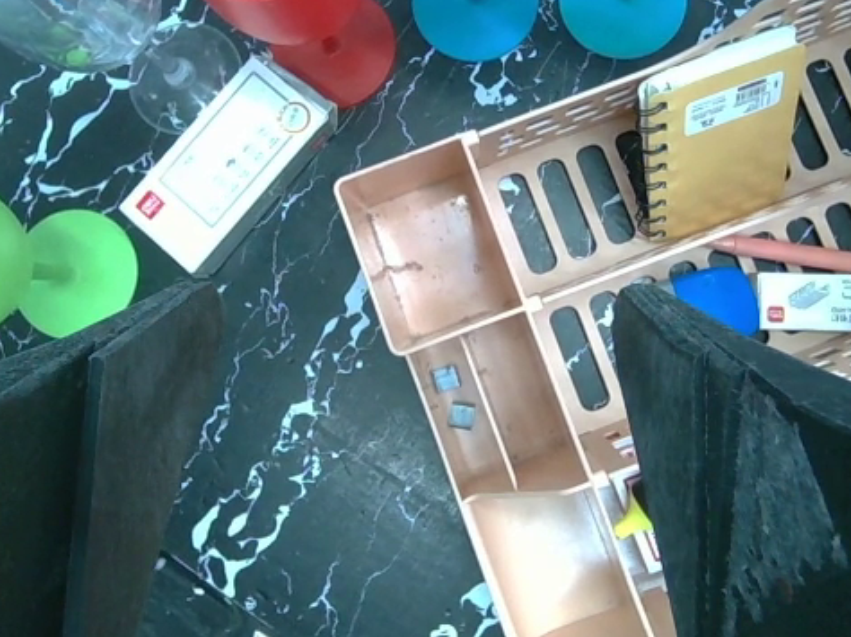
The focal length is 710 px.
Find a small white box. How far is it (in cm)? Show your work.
Position in the image: (261, 130)
Endpoints: (161, 246), (302, 83)
Size in pixels = √((302 - 161)² + (246 - 83)²) = 216 px
Physical size ≈ 11.5 cm
Depth = focal length × physical size / size in pixels = 710 × 11.5 / 216 = 37.8 cm
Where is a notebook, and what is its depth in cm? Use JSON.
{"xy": [717, 112], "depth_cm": 33.5}
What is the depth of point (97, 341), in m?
0.10
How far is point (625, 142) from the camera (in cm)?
40.5
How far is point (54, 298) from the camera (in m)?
0.40
